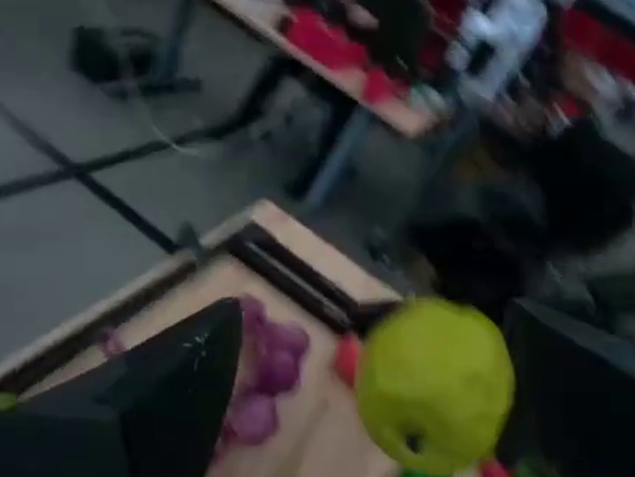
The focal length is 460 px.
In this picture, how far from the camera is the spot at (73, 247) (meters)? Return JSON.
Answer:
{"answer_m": 1.73}
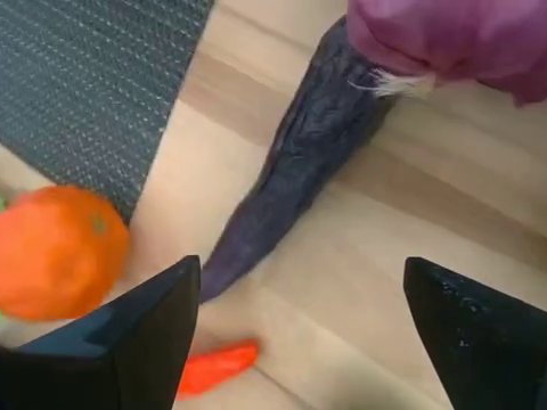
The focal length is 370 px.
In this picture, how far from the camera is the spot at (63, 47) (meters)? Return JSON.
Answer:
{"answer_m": 0.22}
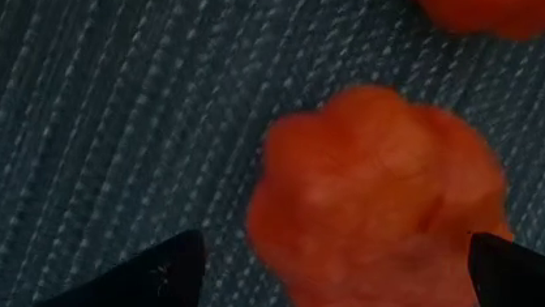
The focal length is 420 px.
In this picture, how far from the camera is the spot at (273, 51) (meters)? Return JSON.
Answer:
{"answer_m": 0.15}
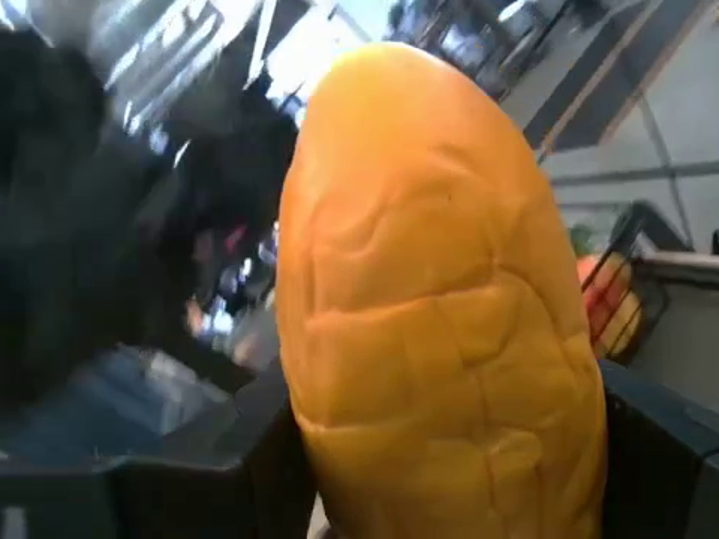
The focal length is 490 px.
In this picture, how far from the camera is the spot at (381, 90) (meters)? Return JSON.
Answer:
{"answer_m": 0.07}
